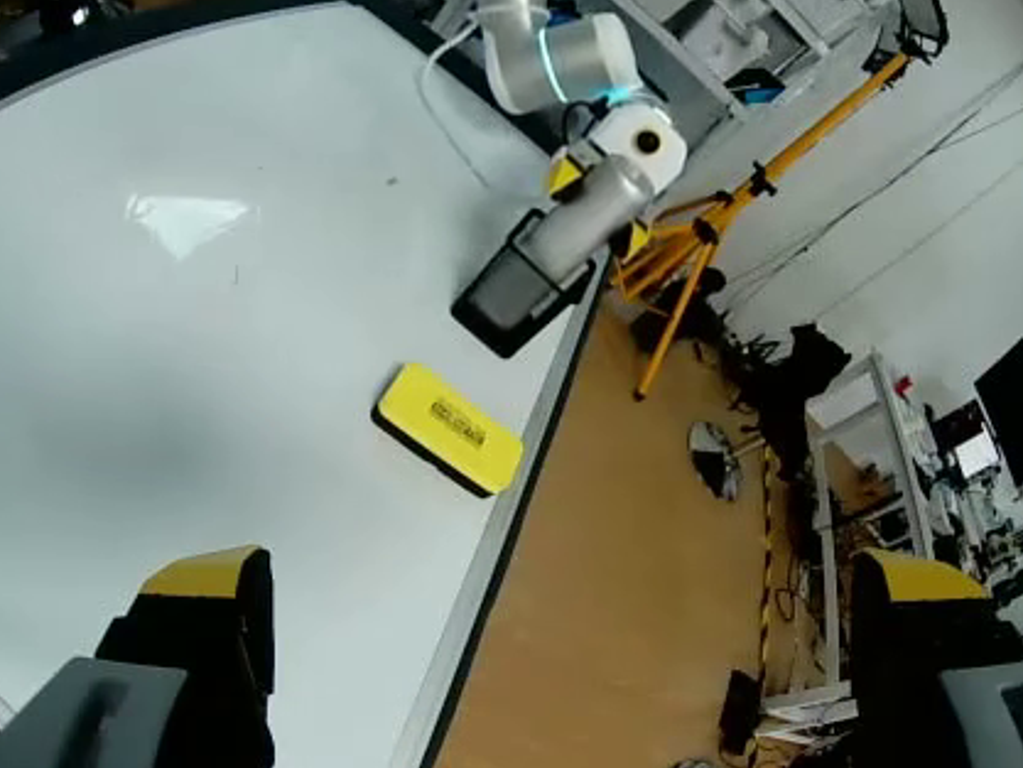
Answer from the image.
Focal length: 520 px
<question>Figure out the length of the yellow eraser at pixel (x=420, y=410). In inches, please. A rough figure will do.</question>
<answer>4 inches</answer>
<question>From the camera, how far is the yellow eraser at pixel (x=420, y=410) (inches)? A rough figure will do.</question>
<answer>14 inches</answer>
